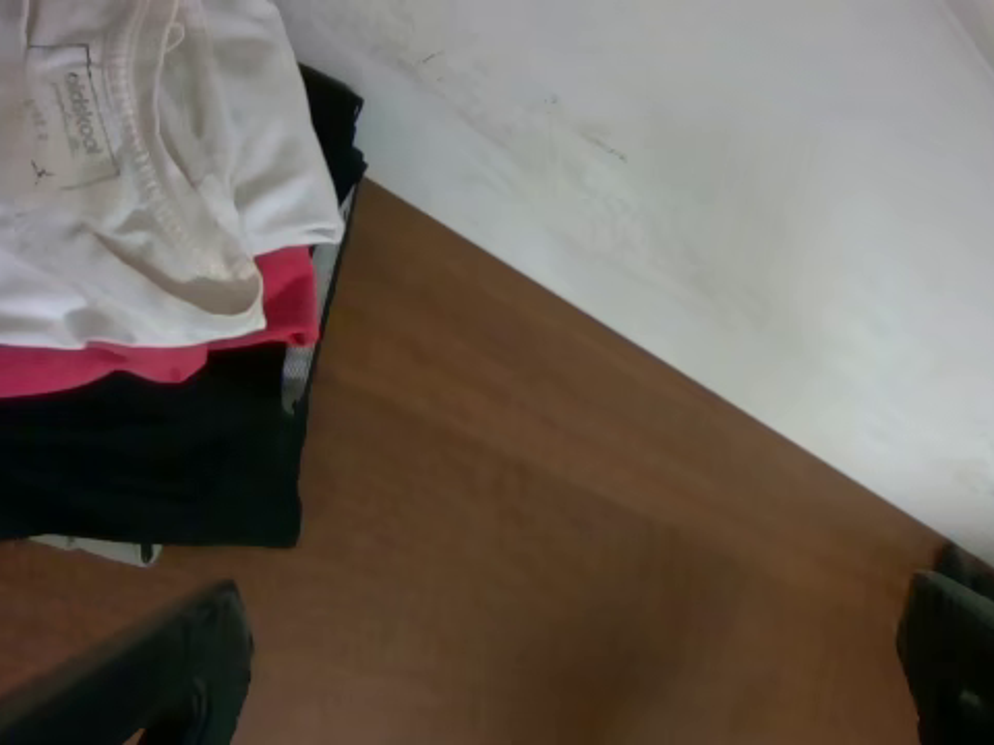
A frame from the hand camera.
lateral and vertical end effector move to the white cloth at (119, 162): 198mm to the left; 29mm up
fingertip advance needed to reach the white cloth at (119, 162): 225mm
